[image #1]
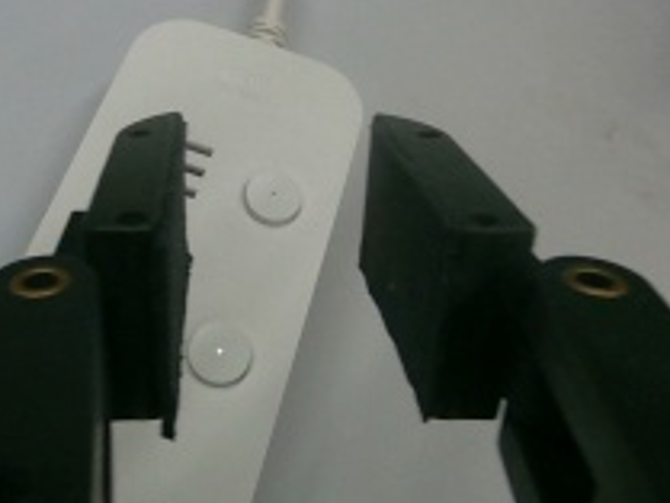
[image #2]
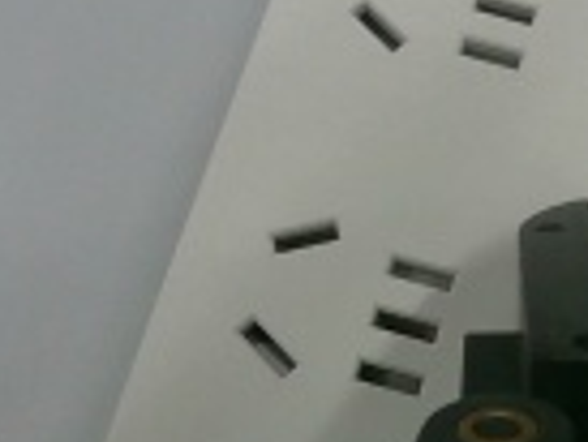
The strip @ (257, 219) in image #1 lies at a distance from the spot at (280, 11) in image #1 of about 82 mm.
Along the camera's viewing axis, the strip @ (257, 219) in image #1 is 173 mm out.
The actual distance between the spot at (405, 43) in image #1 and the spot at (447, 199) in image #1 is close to 172 mm.
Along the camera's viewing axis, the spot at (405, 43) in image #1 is 247 mm out.
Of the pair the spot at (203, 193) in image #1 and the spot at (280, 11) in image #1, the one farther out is the spot at (280, 11) in image #1.
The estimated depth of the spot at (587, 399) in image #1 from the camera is 67 mm.
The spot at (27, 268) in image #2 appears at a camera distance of 154 mm.
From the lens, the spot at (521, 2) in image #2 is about 120 mm away.
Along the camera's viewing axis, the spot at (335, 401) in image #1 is 193 mm out.
